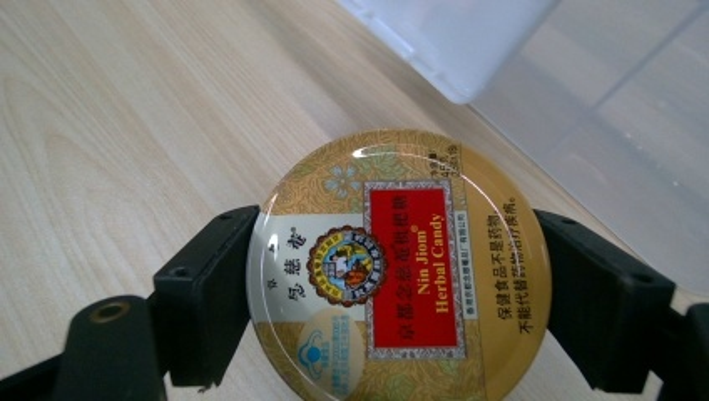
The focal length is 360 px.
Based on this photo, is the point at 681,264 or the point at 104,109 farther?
the point at 104,109

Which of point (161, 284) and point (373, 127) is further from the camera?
point (373, 127)

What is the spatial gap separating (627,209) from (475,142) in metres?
0.07

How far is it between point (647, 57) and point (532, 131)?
0.08 m

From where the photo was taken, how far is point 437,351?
7.2cm

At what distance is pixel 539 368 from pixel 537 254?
0.283 ft

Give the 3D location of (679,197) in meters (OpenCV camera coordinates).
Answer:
(0.144, -0.001, 0.160)

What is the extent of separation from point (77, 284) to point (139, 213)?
0.04 meters

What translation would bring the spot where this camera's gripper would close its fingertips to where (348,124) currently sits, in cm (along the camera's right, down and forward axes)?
(-1.1, -4.2, 5.9)

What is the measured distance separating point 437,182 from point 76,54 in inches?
8.06

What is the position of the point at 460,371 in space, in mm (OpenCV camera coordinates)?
(21, 34, 71)

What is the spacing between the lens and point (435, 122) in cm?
17.2

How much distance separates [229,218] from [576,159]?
0.15 metres

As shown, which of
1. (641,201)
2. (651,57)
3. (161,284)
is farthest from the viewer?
(651,57)

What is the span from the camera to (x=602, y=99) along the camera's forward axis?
0.18 m

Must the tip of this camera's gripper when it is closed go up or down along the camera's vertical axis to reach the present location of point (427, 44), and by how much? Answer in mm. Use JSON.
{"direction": "up", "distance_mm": 58}

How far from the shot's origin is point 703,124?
171mm

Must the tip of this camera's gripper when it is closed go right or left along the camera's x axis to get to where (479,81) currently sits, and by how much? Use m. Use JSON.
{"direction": "right", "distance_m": 0.029}

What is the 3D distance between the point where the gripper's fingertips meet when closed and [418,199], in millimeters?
34

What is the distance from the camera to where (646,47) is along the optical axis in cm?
18.5

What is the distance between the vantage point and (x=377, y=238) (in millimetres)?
78

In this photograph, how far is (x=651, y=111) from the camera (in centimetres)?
17.3

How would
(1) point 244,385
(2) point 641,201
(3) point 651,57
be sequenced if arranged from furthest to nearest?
1. (3) point 651,57
2. (2) point 641,201
3. (1) point 244,385

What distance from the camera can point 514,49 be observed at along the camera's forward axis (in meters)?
0.10

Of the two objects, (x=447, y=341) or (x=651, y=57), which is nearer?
(x=447, y=341)

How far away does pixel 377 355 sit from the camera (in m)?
0.07

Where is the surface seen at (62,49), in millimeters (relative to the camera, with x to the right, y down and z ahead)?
(-150, -78, 186)
